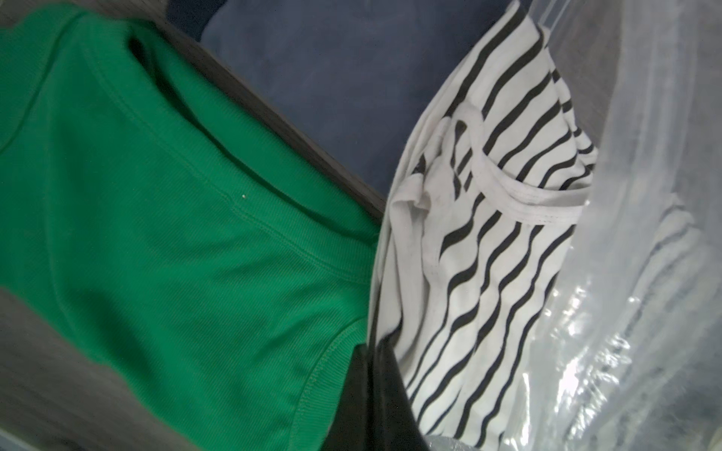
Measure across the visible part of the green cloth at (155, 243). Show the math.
Real size: about 17.0 cm
Opposite edges: (73, 342), (257, 121)
Apparent size = sqrt((257 - 73)^2 + (342 - 121)^2) = 288 px
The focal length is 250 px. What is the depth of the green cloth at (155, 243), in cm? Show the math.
Distance = focal length * real size / apparent size = 250 * 17.0 / 288 = 14.8 cm
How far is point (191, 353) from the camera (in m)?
0.160
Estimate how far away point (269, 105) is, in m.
0.147
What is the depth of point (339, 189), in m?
0.157
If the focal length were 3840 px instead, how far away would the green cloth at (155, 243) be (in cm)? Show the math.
Distance = focal length * real size / apparent size = 3840 * 17.0 / 288 = 226.7 cm
